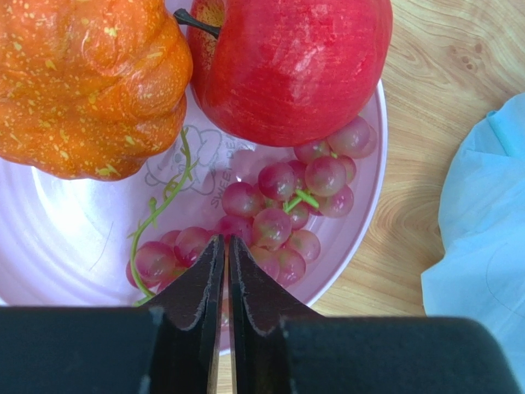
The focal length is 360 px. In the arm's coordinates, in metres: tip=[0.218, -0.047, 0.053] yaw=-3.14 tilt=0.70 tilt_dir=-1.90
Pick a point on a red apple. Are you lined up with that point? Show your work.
Red apple: at (292, 65)
Going straight down, the gripper lands at: (206, 219)
Gap right in the picture ≈ 0.011 m
Gap up in the picture ≈ 0.067 m
Picture right, in the arm's axes = (cos(yaw), sin(yaw)) = (cos(-3.14), sin(-3.14)) = (-1.000, -0.002)
Picture up, in the arm's axes = (-sin(yaw), cos(yaw)) = (0.002, -1.000)
Move = gap right · picture right + gap up · picture up = 0.011 · (-1.000, -0.002) + 0.067 · (0.002, -1.000) = (-0.011, -0.067) m
Goal = tip + move = (0.218, -0.047) + (-0.011, -0.067) = (0.207, -0.114) m
Length of the move = √((-0.011)² + (-0.067)²) = 0.068 m
Lined up (within 0.02 m)? 0.068 ≥ 0.02, so no
